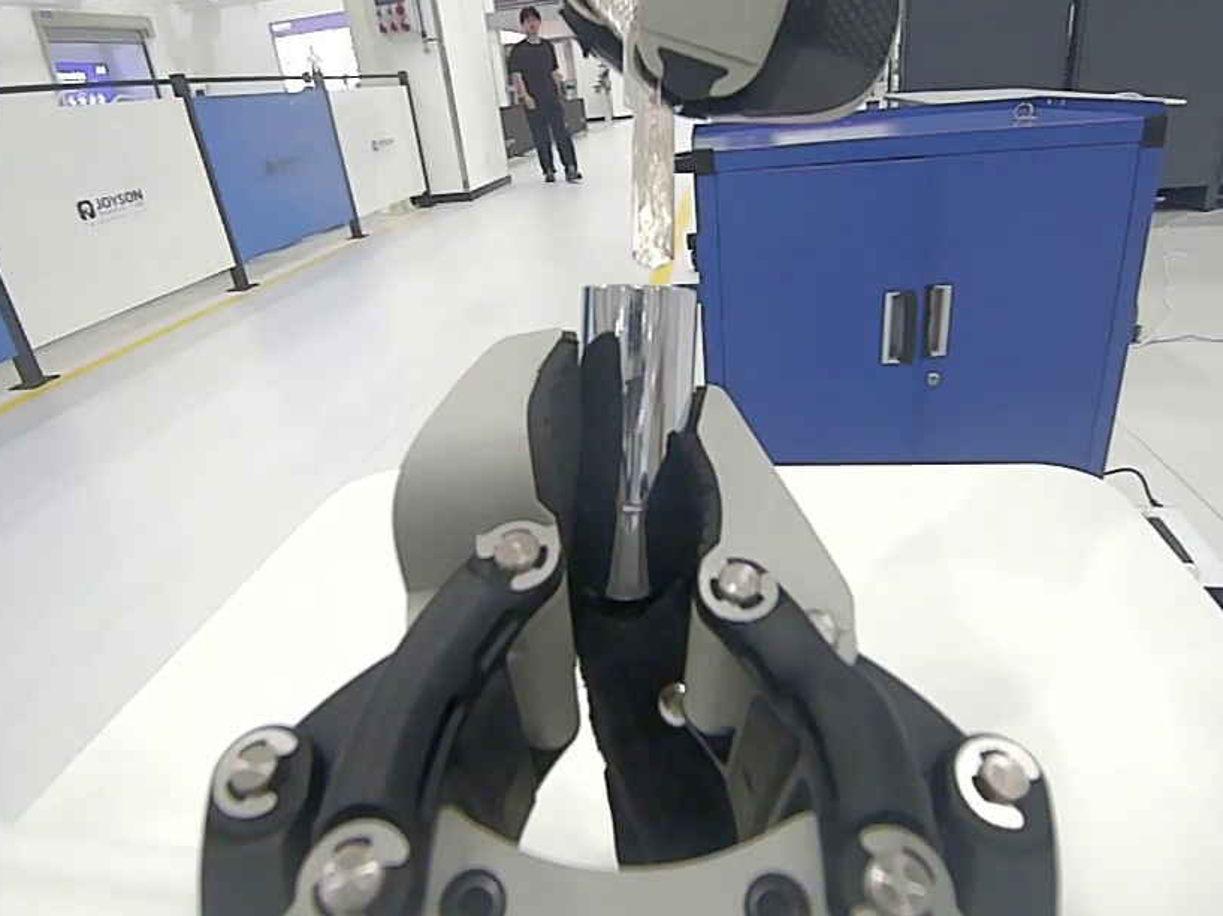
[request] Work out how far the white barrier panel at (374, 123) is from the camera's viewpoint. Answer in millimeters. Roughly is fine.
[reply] 5533 millimeters
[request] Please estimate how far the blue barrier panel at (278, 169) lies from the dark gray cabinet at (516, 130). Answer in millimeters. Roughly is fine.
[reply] 3327 millimeters
